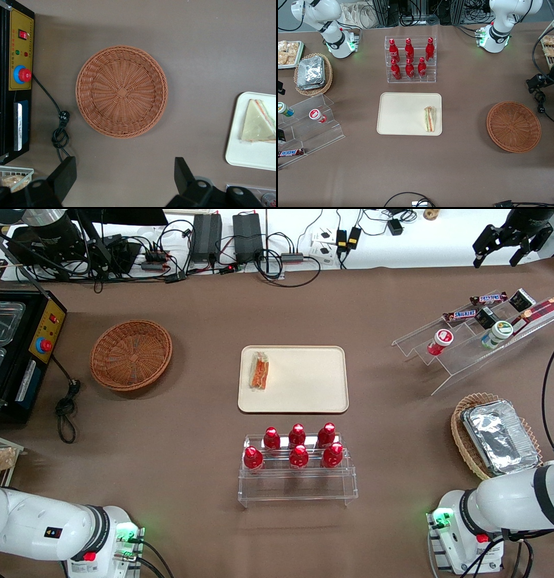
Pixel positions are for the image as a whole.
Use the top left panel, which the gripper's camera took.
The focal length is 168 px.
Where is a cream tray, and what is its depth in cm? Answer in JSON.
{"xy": [250, 155], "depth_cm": 59.3}
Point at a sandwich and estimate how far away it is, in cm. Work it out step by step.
Pixel: (258, 121)
Endpoints: (258, 141), (259, 100)
Apparent span = √((259 − 258)² + (141 − 100)²) = 41 px
Physical span ≈ 14.6 cm
Depth = focal length × physical span ÷ apparent span = 168 × 14.6 ÷ 41 = 59.8 cm
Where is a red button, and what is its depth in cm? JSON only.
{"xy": [21, 75], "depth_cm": 50.6}
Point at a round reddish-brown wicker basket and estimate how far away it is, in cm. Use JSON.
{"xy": [121, 90], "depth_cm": 56.9}
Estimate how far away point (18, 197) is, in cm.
9.9
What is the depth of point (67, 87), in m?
0.586
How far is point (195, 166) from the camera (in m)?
0.609
